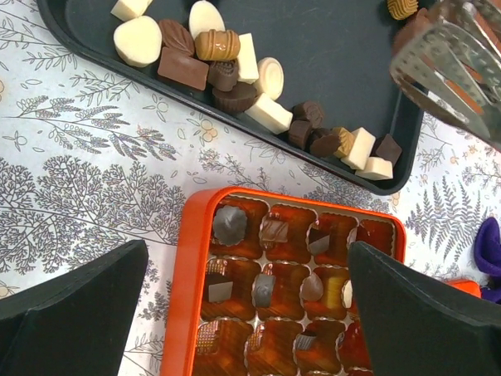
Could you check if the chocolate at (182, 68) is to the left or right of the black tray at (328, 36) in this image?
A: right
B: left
B: left
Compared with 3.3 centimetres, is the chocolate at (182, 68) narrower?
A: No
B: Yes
B: Yes
